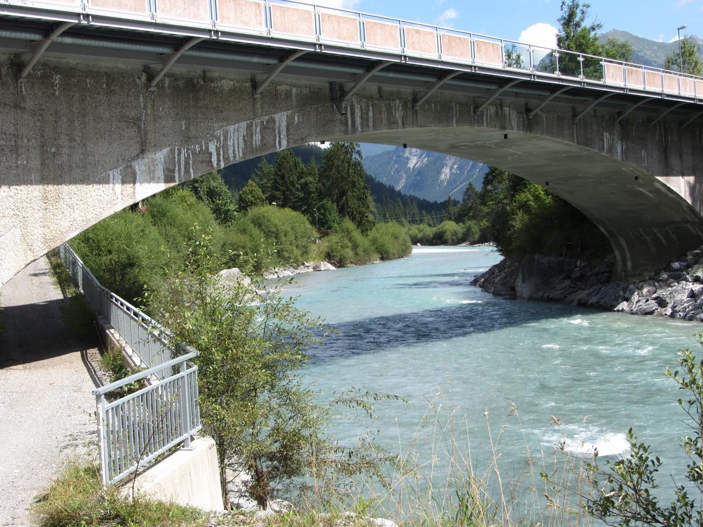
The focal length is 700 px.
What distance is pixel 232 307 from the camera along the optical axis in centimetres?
946

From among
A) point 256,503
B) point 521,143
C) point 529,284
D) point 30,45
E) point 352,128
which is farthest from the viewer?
point 529,284

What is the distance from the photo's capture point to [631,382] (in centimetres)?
1616

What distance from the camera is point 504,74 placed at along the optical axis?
1908 centimetres

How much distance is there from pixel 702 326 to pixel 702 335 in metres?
20.1

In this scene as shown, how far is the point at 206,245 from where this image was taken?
10344mm

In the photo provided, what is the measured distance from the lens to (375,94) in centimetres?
1855

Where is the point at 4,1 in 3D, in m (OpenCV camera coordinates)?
(-5.19, -3.93, 10.50)

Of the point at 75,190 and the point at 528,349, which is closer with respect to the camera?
the point at 75,190

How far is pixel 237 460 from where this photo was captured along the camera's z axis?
29.9ft

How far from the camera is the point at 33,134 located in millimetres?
12133

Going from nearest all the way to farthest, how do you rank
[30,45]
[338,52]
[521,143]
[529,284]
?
[30,45], [338,52], [521,143], [529,284]

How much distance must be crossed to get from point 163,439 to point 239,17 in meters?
9.26

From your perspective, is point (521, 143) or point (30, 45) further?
point (521, 143)

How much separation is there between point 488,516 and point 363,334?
59.1 ft

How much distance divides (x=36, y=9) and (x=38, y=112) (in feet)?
6.66

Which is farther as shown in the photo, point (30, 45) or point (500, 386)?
point (500, 386)

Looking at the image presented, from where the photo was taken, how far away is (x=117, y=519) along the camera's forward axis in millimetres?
5887

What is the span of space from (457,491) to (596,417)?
882 cm

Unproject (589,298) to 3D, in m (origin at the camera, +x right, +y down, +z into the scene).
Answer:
(10.43, 1.56, 30.75)

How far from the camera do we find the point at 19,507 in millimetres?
6734

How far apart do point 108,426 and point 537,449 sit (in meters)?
7.44

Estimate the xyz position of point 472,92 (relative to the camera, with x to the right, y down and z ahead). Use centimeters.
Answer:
(354, -501, 2047)
